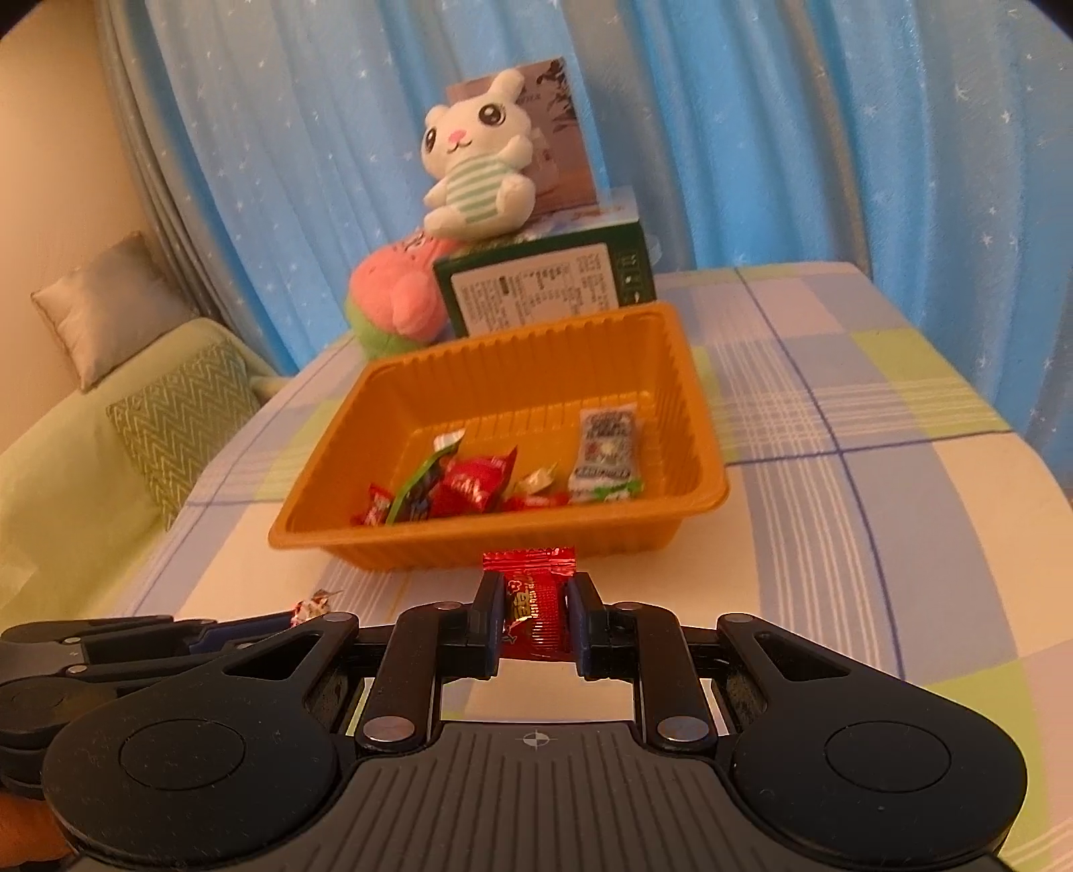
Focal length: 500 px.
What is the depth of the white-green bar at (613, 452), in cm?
33.1
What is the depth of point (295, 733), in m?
0.052
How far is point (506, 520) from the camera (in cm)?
24.6
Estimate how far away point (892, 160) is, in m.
0.458
